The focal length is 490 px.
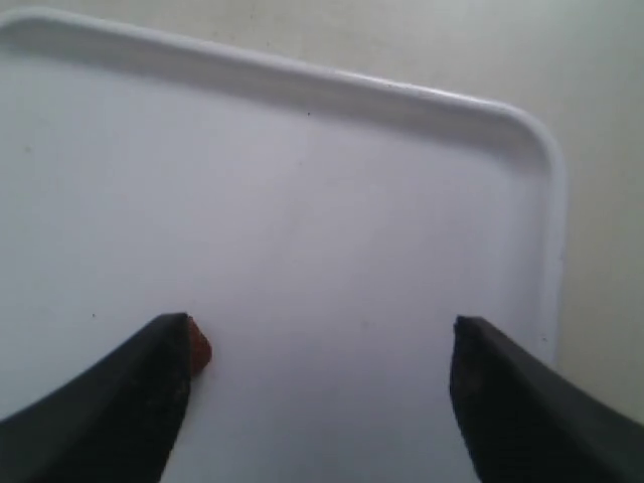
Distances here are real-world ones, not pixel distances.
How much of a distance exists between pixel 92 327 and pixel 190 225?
0.055m

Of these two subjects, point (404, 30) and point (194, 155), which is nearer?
point (194, 155)

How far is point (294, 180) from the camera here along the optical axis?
0.713 feet

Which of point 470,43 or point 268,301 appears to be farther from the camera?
point 470,43

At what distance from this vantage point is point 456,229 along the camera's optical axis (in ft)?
0.699

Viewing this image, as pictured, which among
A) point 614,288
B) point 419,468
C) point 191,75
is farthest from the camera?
point 191,75

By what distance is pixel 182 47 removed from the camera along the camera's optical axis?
234 millimetres

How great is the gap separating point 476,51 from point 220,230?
0.492ft

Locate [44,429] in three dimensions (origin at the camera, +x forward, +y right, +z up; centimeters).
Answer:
(7.0, -3.8, -2.9)

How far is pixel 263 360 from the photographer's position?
194 mm

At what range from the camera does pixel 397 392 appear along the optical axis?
0.192 metres

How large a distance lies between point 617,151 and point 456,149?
74 millimetres

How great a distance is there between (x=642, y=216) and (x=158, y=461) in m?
0.215

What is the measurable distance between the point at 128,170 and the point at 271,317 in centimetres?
9.0

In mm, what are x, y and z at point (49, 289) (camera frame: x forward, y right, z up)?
(201, -109, -28)

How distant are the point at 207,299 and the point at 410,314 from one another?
8.2cm

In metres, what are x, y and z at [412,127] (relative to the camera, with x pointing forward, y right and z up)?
(0.226, 0.042, 0.042)

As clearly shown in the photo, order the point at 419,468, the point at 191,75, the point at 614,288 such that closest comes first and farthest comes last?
the point at 419,468
the point at 614,288
the point at 191,75

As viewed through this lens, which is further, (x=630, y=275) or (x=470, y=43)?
(x=470, y=43)

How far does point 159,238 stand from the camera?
0.682 feet

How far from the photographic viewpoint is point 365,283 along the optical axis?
0.204 m

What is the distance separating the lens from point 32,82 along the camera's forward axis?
22.8 centimetres

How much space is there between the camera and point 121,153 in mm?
219
